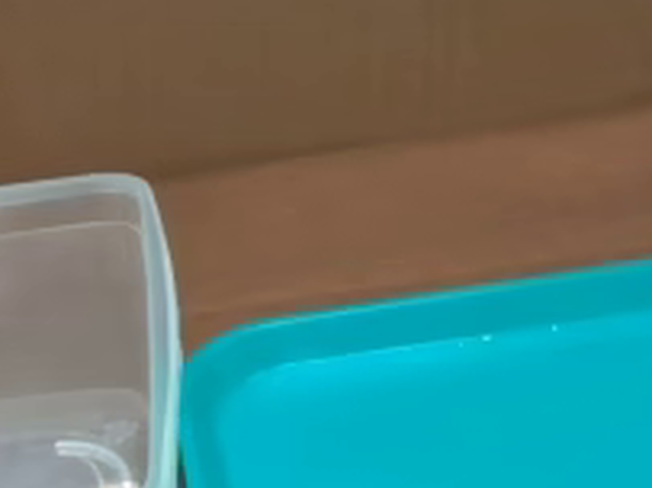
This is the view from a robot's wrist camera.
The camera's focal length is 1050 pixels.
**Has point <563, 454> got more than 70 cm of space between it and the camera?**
no

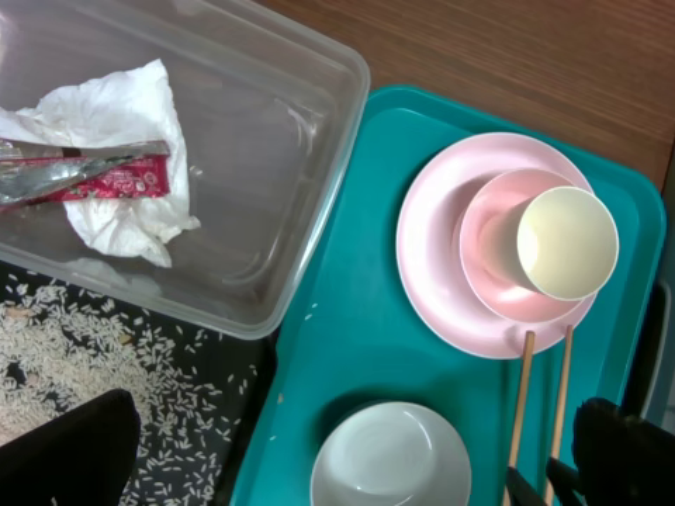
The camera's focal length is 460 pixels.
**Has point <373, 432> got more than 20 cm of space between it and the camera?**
yes

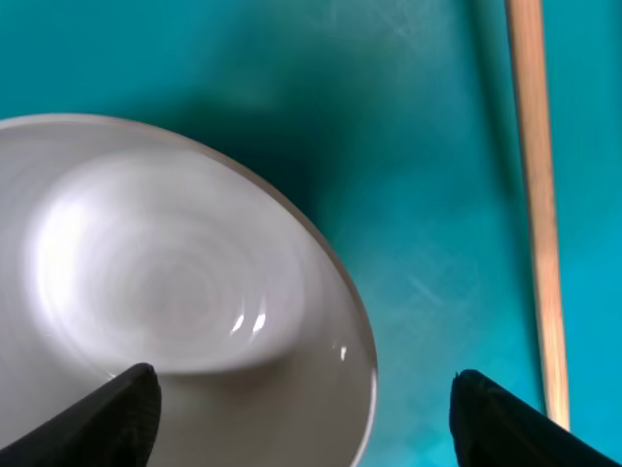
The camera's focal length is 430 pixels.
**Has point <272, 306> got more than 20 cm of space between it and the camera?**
no

